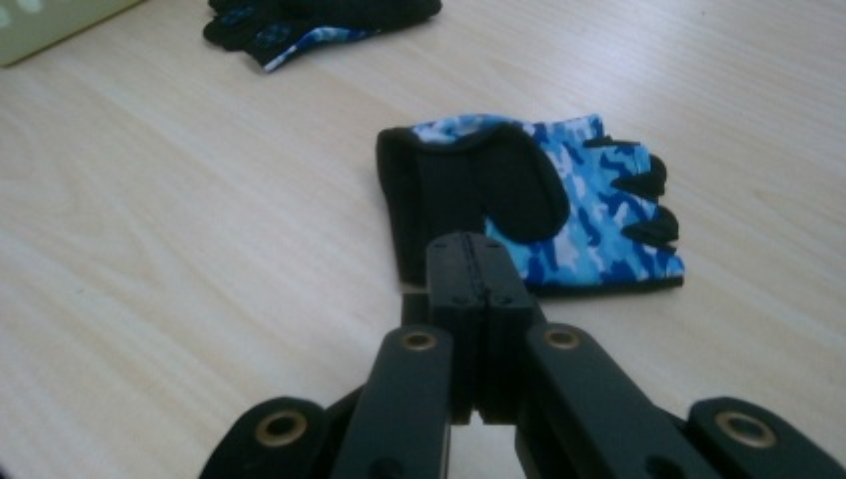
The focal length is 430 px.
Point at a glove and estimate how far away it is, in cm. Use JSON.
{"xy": [551, 186], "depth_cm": 17.4}
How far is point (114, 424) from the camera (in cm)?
13.3
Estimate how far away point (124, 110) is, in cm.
20.2
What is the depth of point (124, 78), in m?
0.213
